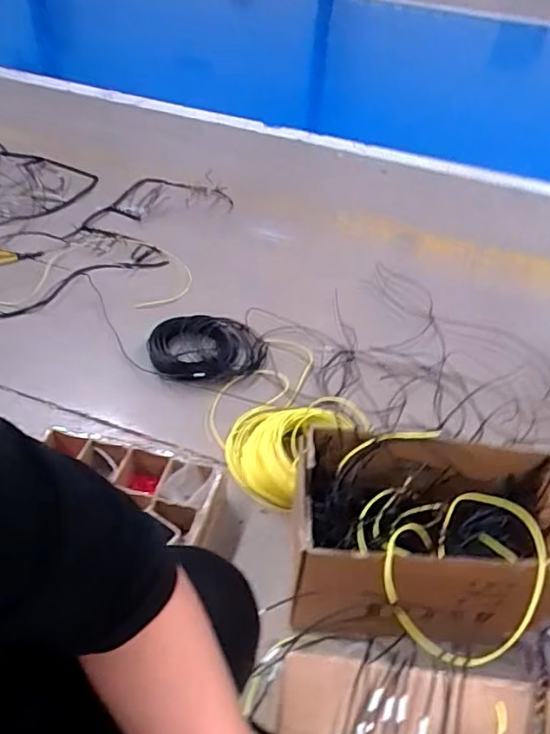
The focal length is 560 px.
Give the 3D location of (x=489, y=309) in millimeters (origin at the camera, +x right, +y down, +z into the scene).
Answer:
(623, -167, 1623)

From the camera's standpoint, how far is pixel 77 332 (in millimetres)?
1328

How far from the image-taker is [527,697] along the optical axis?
21.81 inches

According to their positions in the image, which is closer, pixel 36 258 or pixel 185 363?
pixel 185 363

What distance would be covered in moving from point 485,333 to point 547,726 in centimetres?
103.7

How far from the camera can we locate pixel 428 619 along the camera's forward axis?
2.743 feet

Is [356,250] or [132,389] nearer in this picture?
[132,389]

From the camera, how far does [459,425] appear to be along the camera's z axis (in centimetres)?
123.1

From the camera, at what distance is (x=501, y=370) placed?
1316 millimetres

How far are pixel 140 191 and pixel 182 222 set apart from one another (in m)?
0.155

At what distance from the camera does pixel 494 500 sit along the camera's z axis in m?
0.839

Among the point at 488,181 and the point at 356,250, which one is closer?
the point at 356,250

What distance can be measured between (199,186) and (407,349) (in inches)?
37.22

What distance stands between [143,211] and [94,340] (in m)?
0.548

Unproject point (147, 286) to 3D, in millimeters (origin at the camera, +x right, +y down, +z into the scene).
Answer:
(-336, -211, 1471)

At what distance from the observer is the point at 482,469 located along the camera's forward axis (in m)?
0.895

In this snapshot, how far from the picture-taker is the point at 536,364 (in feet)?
4.270

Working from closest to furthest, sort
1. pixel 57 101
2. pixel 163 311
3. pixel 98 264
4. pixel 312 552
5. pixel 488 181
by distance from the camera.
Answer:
pixel 312 552 < pixel 163 311 < pixel 98 264 < pixel 488 181 < pixel 57 101

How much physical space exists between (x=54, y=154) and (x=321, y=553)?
5.686ft

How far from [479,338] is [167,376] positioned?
2.599ft

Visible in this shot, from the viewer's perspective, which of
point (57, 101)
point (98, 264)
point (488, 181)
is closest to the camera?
point (98, 264)

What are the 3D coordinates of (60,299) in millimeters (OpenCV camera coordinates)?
(-543, -170, 1416)

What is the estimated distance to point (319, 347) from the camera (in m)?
1.344
